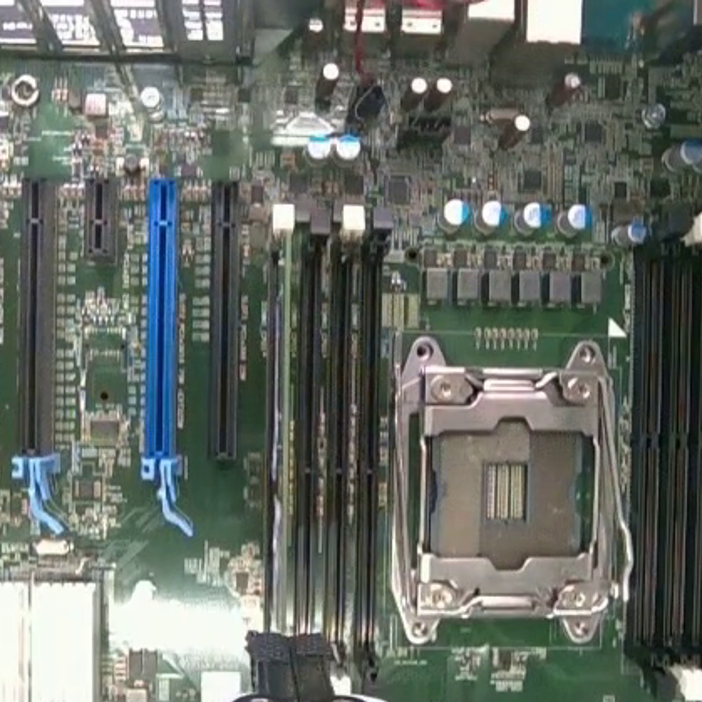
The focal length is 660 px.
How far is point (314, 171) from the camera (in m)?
0.224
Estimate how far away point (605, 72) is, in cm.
22.6
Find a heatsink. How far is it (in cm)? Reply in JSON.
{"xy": [27, 637], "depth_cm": 21.5}
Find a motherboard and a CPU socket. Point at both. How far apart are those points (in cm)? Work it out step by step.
Motherboard: pixel (344, 344), depth ≈ 22.3 cm
CPU socket: pixel (508, 523), depth ≈ 22.4 cm
Difference in the image plane ≈ 8.3 cm
Depth difference = 22.4 - 22.3 = 0.1 cm
Straight-line distance = √(difference in the image plane² + depth difference²) = √(8.3² + 0.1²) = 8.3 cm
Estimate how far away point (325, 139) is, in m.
0.215
